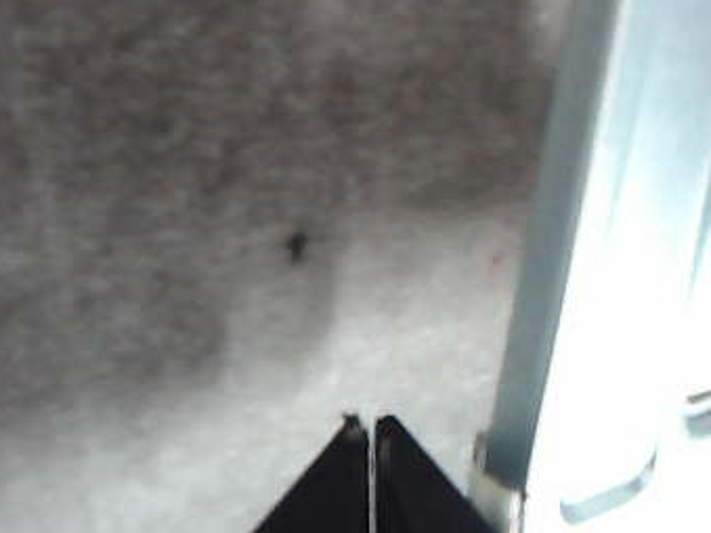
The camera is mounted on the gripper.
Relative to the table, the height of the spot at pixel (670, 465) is 48 millimeters.
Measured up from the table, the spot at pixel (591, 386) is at 47 millimeters.
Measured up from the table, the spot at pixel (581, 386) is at 47 millimeters.
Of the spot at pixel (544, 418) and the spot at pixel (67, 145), the spot at pixel (544, 418) is higher.
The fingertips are 20 millimeters off the table.
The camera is 97 millimeters above the table.
